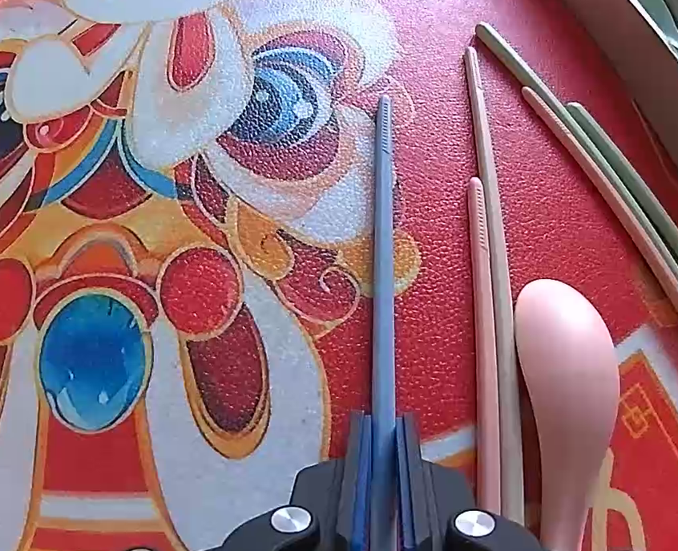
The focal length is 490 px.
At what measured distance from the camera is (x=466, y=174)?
0.171 m

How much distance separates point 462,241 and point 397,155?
1.48 inches

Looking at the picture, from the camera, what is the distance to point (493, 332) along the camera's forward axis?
0.143 metres

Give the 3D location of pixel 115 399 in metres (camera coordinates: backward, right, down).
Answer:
(-0.121, -0.061, 0.033)

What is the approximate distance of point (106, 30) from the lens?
0.573ft

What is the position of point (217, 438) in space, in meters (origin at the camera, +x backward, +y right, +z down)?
(-0.122, -0.032, 0.042)

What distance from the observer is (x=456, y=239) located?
15.9 cm

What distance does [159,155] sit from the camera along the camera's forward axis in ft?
0.503

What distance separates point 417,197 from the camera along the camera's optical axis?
0.163 metres

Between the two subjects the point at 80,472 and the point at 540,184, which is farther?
the point at 540,184

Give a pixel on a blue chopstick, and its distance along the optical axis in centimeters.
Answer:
(381,264), 14.7 centimeters

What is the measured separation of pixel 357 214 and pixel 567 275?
0.077m

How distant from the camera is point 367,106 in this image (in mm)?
176

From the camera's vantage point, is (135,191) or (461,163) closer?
(135,191)

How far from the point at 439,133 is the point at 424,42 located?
2.14 inches

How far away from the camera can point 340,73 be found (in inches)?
7.13

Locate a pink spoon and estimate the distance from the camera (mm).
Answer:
[563, 374], 127 mm

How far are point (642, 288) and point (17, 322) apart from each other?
21.7 cm

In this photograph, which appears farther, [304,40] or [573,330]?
[304,40]
